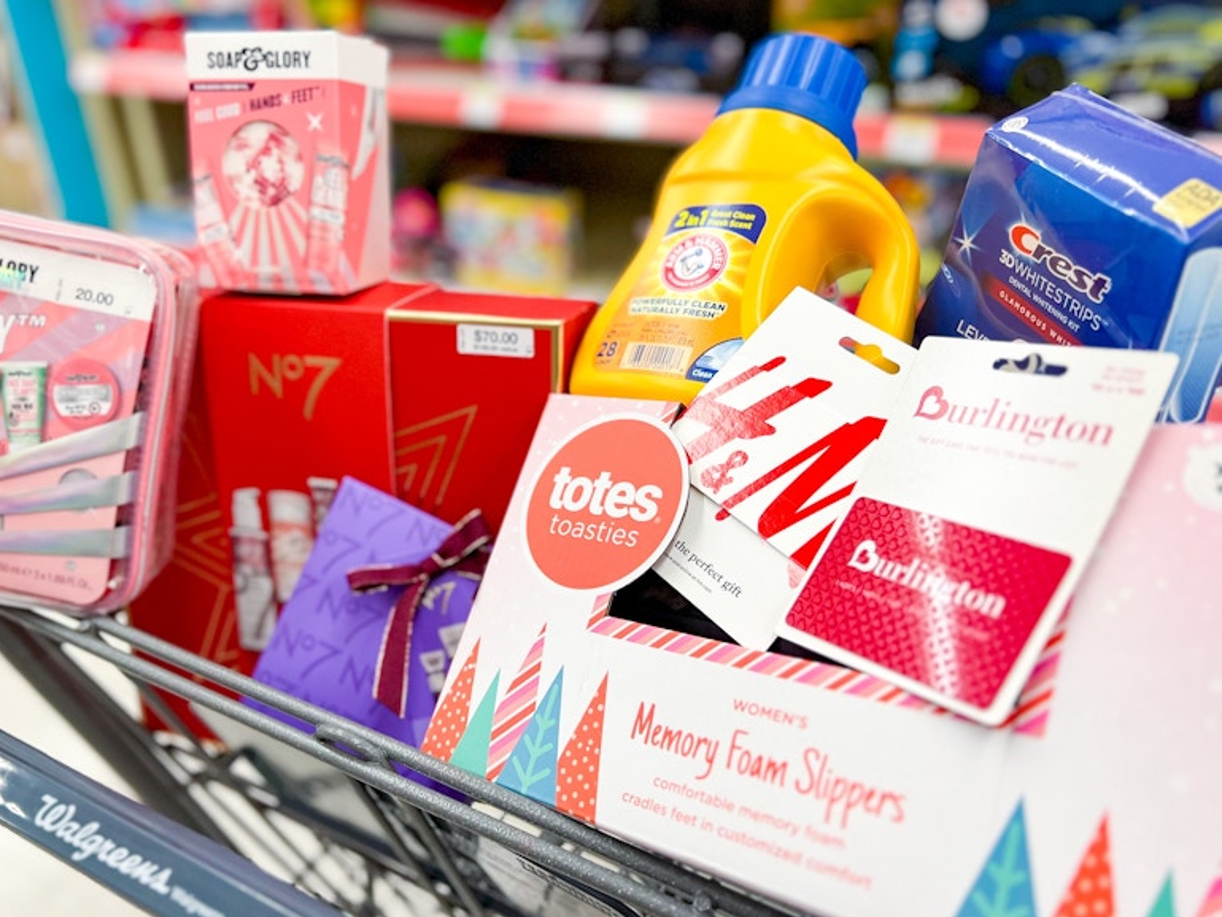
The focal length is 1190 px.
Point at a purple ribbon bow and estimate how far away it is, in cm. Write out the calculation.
Pixel: (406, 607)
Endpoints: (374, 696), (472, 510)
Size in the image = √((472 − 374)² + (696 − 510)²) = 210 px
Physical size ≈ 10.7 cm
Distance from the camera = focal length × physical size / size in the image = 1190 × 10.7 / 210 = 60.6 cm
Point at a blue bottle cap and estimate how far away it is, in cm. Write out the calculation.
Pixel: (803, 83)
Endpoints: (746, 69), (862, 96)
Size in the image = √((862 − 746)² + (96 − 69)²) = 119 px
Physical size ≈ 5.9 cm
Distance from the camera = focal length × physical size / size in the image = 1190 × 5.9 / 119 = 59.0 cm
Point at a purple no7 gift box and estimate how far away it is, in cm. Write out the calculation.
Pixel: (361, 617)
Endpoints: (336, 712), (415, 509)
Size in the image = √((415 − 336)² + (712 − 509)²) = 218 px
Physical size ≈ 11.4 cm
Distance from the camera = focal length × physical size / size in the image = 1190 × 11.4 / 218 = 62.2 cm
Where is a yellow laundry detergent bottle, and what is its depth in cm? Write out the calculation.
Pixel: (755, 231)
Endpoints: (615, 396), (863, 69)
Size in the image = √((863 − 615)² + (396 − 69)²) = 410 px
Physical size ≈ 19.6 cm
Distance from the camera = focal length × physical size / size in the image = 1190 × 19.6 / 410 = 56.9 cm
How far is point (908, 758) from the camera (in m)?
0.427
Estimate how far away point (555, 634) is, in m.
0.504
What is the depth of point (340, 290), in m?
0.634
